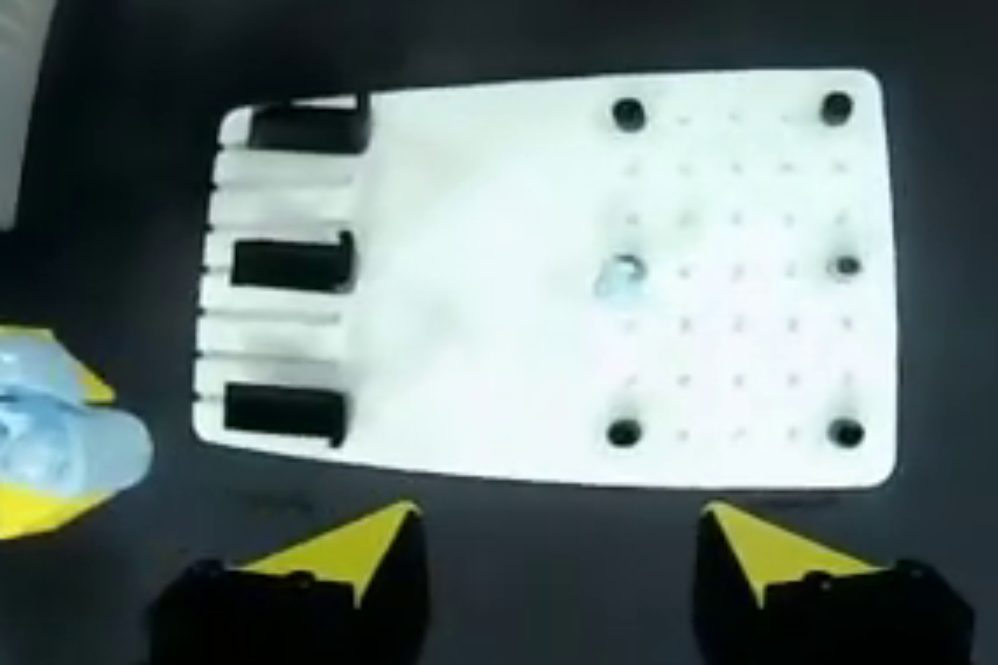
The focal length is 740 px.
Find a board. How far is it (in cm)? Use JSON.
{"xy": [709, 383], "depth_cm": 26.5}
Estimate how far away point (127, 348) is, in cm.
32.3
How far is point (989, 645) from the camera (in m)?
0.23
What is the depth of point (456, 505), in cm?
27.8
